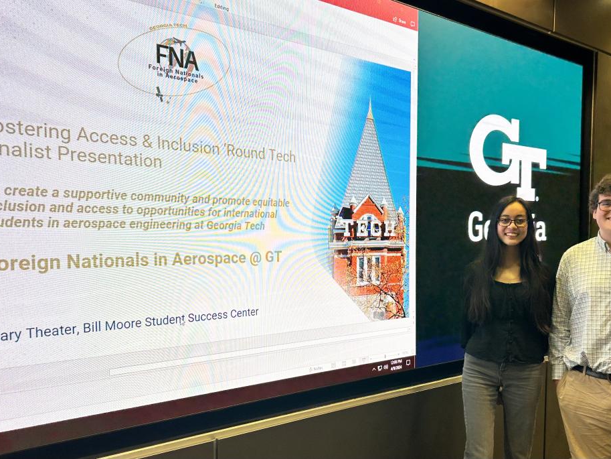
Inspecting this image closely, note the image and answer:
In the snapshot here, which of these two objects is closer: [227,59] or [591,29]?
[227,59]

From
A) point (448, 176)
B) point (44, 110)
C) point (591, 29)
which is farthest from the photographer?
point (591, 29)

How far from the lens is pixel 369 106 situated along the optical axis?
234 cm

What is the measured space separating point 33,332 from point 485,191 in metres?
2.32

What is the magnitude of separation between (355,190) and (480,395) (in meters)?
1.07

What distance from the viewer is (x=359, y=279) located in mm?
2311

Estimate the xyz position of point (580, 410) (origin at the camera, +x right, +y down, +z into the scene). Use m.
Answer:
(1.14, 0.75, 2.07)

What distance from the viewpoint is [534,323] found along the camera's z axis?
221 centimetres

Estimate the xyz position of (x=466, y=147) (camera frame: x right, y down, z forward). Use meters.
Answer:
(0.88, -0.45, 2.77)

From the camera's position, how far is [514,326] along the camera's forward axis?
7.19 feet

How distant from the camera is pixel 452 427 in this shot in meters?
2.67

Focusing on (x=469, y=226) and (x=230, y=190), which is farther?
(x=469, y=226)

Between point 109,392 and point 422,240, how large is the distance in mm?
1601

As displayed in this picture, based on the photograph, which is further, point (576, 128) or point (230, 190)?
point (576, 128)

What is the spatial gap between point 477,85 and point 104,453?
2482 millimetres

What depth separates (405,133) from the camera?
8.11 feet

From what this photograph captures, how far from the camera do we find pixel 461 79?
2.72 m

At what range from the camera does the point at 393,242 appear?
2447 mm

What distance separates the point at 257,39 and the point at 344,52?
44cm

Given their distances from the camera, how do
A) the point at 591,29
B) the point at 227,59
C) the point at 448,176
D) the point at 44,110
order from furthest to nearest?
the point at 591,29 → the point at 448,176 → the point at 227,59 → the point at 44,110

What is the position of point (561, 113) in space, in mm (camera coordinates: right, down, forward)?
(1659, -752, 3240)

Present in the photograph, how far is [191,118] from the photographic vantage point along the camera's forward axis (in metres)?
1.87

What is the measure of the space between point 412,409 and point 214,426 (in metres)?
1.04
